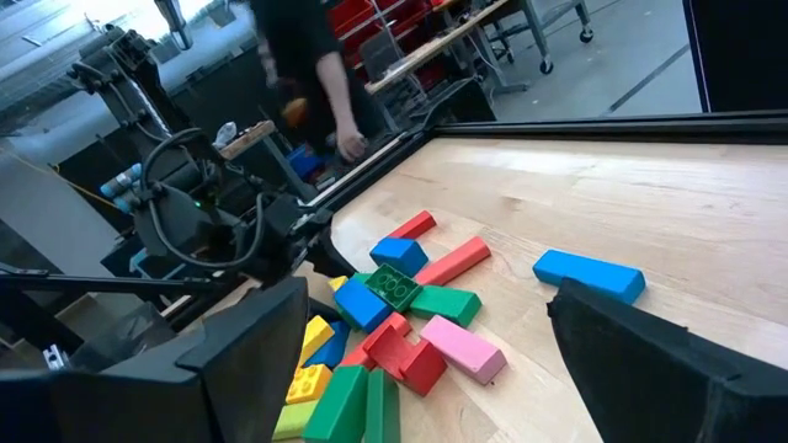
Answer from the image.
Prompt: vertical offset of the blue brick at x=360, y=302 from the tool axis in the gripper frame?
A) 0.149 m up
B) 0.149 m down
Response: B)

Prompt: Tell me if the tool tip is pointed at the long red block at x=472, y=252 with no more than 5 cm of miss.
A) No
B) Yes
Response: A)

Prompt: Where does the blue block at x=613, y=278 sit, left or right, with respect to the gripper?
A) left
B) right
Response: B)

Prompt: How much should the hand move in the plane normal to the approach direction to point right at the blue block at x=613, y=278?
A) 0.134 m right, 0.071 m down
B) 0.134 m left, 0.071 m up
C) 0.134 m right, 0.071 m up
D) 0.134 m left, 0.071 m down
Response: A)

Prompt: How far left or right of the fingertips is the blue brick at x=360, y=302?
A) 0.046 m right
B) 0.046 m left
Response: B)

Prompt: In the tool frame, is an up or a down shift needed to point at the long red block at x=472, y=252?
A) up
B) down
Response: B)

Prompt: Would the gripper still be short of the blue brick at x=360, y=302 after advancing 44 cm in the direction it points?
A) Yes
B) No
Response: B)

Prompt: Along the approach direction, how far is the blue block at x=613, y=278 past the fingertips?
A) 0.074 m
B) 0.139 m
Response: B)

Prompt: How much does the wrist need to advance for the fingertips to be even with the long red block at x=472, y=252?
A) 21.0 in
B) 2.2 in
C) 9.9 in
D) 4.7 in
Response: C)

